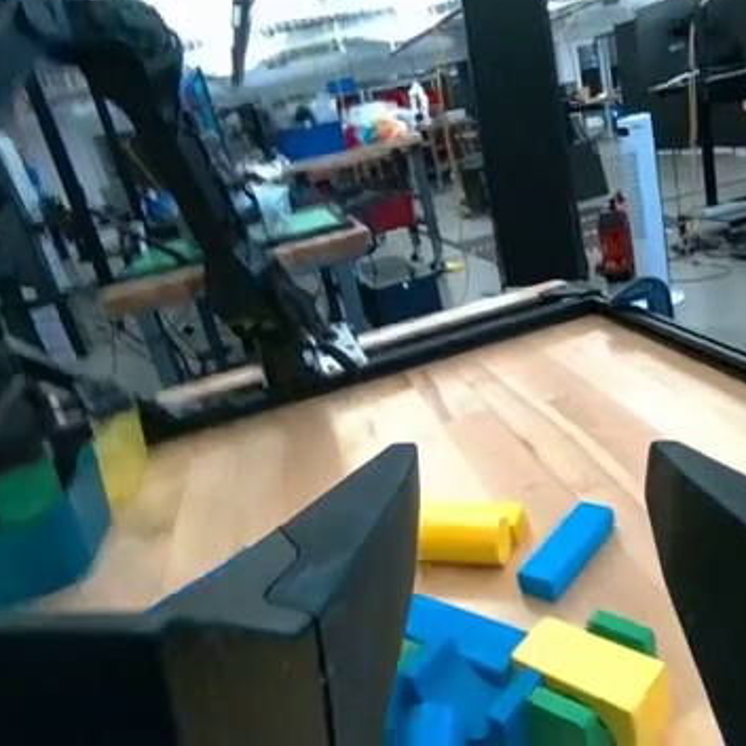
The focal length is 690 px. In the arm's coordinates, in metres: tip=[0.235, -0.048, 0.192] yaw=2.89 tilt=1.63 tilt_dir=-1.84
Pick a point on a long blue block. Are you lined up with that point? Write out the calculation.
Long blue block: pixel (510, 704)
Going straight down, the gripper lands: below the picture
Error right in the picture ≈ -0.027 m
Error up in the picture ≈ 0.128 m
Picture right, in the arm's axes = (cos(yaw), sin(yaw)) = (cos(2.89), sin(2.89)) = (-0.969, 0.249)
Picture up, in the arm's axes = (-sin(yaw), cos(yaw)) = (-0.249, -0.969)
Move = error right · picture right + error up · picture up = -0.027 · (-0.969, 0.249) + 0.128 · (-0.249, -0.969) = (-0.006, -0.131) m
Target = tip + move = (0.235, -0.048) + (-0.006, -0.131) = (0.229, -0.179) m
Distance to move = √((-0.006)² + (-0.131)²) = 0.131 m
Lined up (within 0.02 m)? 0.131 ≥ 0.02, so no
